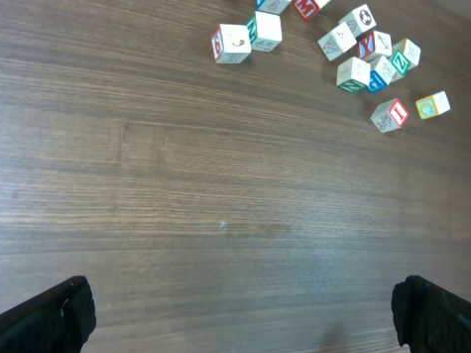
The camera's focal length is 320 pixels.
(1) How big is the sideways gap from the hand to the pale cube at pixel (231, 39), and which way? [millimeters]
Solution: left by 19 mm
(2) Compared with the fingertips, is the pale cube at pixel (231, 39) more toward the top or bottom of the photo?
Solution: top
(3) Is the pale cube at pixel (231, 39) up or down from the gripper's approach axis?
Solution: up
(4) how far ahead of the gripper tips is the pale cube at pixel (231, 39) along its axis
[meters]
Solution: about 0.289 m
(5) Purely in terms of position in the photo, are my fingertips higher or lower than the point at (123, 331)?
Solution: higher
